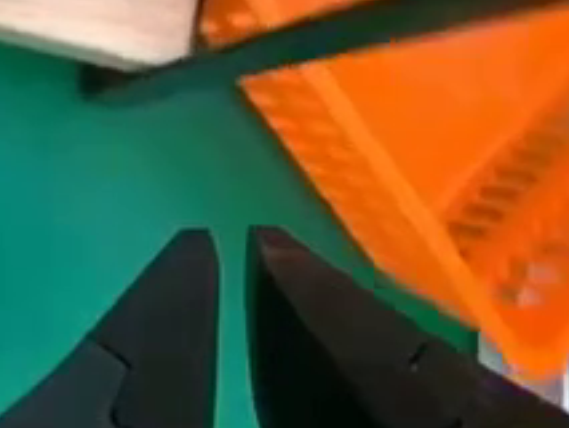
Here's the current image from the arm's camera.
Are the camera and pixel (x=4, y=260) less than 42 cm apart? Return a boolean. True
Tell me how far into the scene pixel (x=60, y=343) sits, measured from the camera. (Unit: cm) About 19.0 cm.
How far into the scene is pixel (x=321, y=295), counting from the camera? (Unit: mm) 87 mm from the camera.
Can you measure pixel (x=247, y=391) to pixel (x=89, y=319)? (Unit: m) The distance is about 0.042 m.
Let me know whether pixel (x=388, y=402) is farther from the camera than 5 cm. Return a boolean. True
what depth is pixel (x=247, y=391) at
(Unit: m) Somewhere near 0.211 m.
